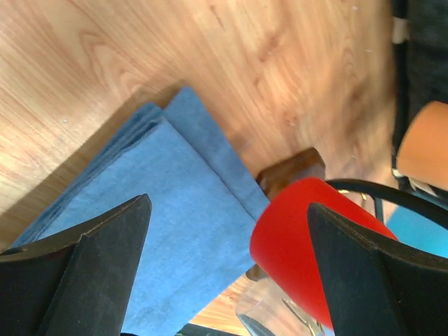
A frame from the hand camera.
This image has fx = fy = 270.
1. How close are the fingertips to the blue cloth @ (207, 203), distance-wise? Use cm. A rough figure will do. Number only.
12
